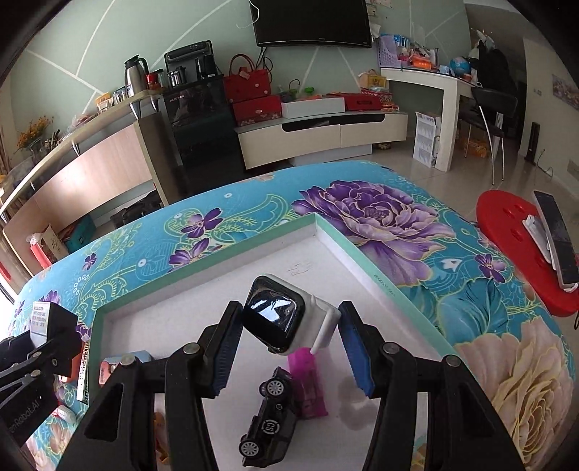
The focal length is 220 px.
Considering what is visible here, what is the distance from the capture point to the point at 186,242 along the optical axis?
11.33 inches

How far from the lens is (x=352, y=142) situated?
135.9cm

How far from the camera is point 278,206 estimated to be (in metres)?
0.313

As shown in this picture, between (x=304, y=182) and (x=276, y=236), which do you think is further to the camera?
(x=304, y=182)

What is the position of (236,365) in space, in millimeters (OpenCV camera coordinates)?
(-43, 95, 159)

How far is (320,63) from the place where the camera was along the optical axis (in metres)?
1.228

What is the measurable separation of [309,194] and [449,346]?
0.882 feet

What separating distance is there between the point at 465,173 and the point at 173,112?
6.692 ft

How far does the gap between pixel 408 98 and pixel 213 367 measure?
2318 millimetres

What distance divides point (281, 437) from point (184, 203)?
14.80 inches

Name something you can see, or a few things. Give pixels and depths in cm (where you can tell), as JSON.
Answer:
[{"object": "black screen", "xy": [285, 319], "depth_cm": 9.8}, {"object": "harmonica", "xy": [83, 373]}, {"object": "orange block", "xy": [108, 366]}, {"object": "black toy car", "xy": [270, 417], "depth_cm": 10.3}, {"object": "tray", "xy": [217, 290], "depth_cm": 22.1}, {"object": "red stool", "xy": [521, 246]}]

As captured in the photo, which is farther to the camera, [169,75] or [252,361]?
[169,75]

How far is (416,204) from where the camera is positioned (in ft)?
0.915

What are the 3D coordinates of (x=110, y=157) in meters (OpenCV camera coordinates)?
(-1.111, -0.570, 0.963)

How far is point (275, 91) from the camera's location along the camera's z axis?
4.140 feet

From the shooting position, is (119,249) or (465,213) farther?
(465,213)

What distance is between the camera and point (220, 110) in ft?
3.120

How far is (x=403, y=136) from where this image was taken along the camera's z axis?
146.5cm
